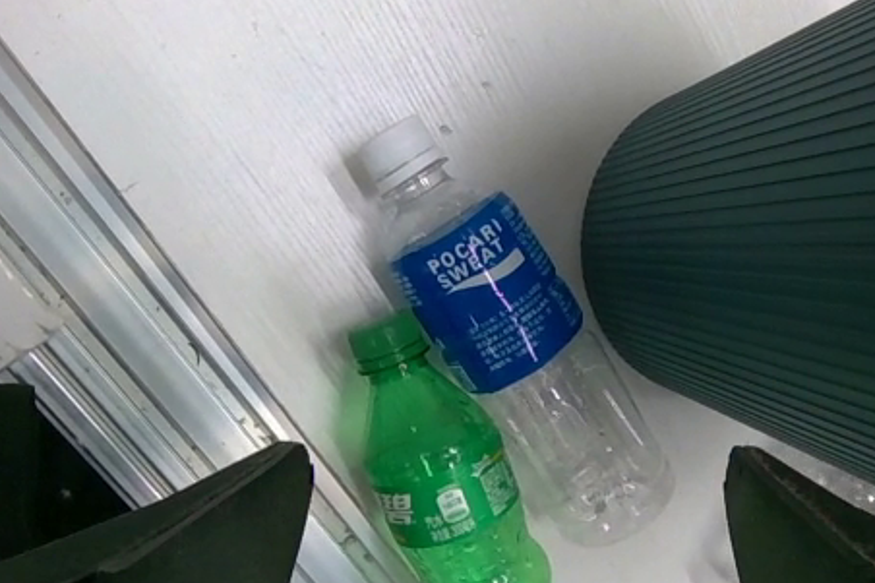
Which way to the blue-labelled bottle at <496, 320> from the tool tip, left or right? Left
After going 6 centimetres forward, am I still short of the green bottle at <444, 504>? Return a boolean. True
How much left-right adjustment before the fingers are lined up with the green bottle at <444, 504>? Round it. Don't use digits. Left by four centimetres
Report the distance the blue-labelled bottle at <496, 320> lies ahead of the fingertips along the gripper's heading. Round it. Don't use digits. Thirteen centimetres
